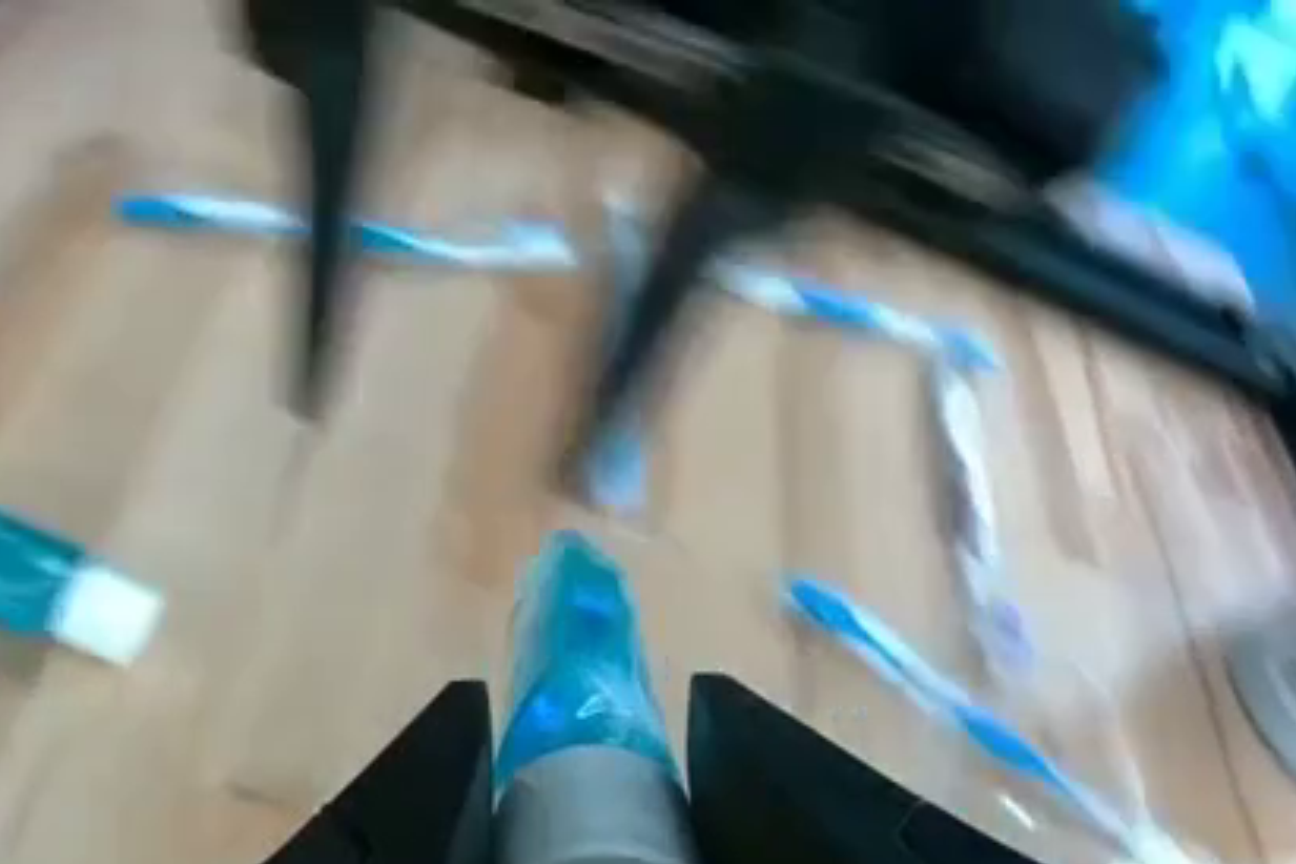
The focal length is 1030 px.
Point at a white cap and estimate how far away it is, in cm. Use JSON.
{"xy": [105, 616], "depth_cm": 26.6}
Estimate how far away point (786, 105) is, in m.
0.159
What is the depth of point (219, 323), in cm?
36.1
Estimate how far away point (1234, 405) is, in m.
0.617
